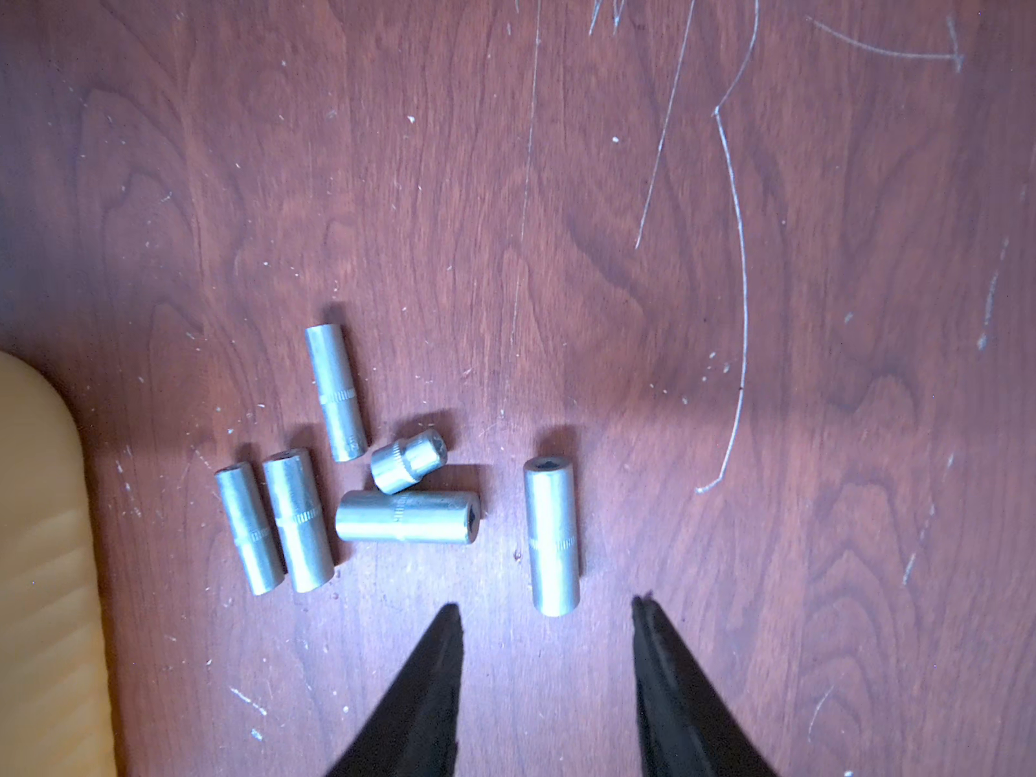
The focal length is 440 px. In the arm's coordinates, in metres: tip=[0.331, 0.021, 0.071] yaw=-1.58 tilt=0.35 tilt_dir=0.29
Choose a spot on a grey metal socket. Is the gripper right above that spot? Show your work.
Grey metal socket: at (235, 478)
Where the gripper would land: (575, 530)
Gap right in the picture ≈ -0.126 m
Gap up in the picture ≈ 0.008 m
Picture right, in the arm's axes = (cos(yaw), sin(yaw)) = (cos(-1.58), sin(-1.58)) = (-0.009, -1.000)
Picture up, in the arm's axes = (-sin(yaw), cos(yaw)) = (1.000, -0.009)
Move = gap right × picture right + gap up × picture up = -0.126 × (-0.009, -1.000) + 0.008 × (1.000, -0.009) = (0.009, 0.126) m
Target = tip + move = (0.331, 0.021) + (0.009, 0.126) = (0.340, 0.147) m
Length of the move = √(0.009² + 0.126²) = 0.126 m
Lined up (within 0.02 m)? 0.126 ≥ 0.02, so no
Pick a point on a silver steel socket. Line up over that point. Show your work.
Silver steel socket: at (335, 384)
Where the gripper would land: (575, 530)
Gap right in the picture ≈ -0.083 m
Gap up in the picture ≈ 0.042 m
Picture right, in the arm's axes = (cos(yaw), sin(yaw)) = (cos(-1.58), sin(-1.58)) = (-0.009, -1.000)
Picture up, in the arm's axes = (-sin(yaw), cos(yaw)) = (1.000, -0.009)
Move = gap right × picture right + gap up × picture up = -0.083 × (-0.009, -1.000) + 0.042 × (1.000, -0.009) = (0.043, 0.083) m
Target = tip + move = (0.331, 0.021) + (0.043, 0.083) = (0.374, 0.104) m
Length of the move = √(0.043² + 0.083²) = 0.093 m
Already lined up (within 0.02 m)? 0.093 ≥ 0.02, so no
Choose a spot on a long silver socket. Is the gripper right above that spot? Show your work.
Long silver socket: at (287, 471)
Where the gripper would land: (575, 530)
Gap right in the picture ≈ -0.102 m
Gap up in the picture ≈ 0.013 m
Picture right, in the arm's axes = (cos(yaw), sin(yaw)) = (cos(-1.58), sin(-1.58)) = (-0.009, -1.000)
Picture up, in the arm's axes = (-sin(yaw), cos(yaw)) = (1.000, -0.009)
Move = gap right × picture right + gap up × picture up = -0.102 × (-0.009, -1.000) + 0.013 × (1.000, -0.009) = (0.014, 0.102) m
Target = tip + move = (0.331, 0.021) + (0.014, 0.102) = (0.345, 0.123) m
Length of the move = √(0.014² + 0.102²) = 0.103 m
Lined up (within 0.02 m)? 0.103 ≥ 0.02, so no
